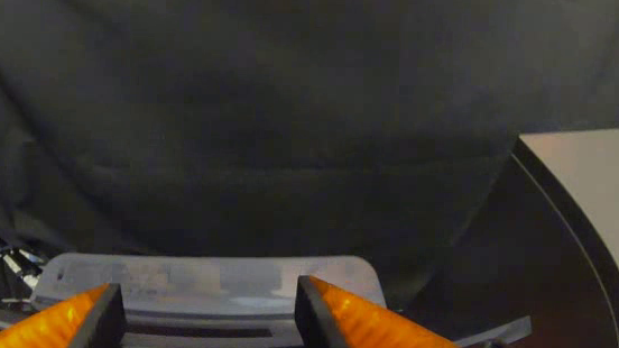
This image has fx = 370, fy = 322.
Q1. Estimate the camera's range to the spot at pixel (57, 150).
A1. That's 17.2in.

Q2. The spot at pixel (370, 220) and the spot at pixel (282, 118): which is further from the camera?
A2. Looks like the spot at pixel (370, 220).

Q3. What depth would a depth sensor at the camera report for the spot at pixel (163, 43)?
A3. 14.3in, roughly.

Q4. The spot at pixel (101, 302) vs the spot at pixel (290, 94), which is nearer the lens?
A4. Should be the spot at pixel (101, 302).

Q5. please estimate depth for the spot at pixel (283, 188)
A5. About 20.5in.

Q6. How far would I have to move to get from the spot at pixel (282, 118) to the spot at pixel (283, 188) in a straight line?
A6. Looks like 4.8in.

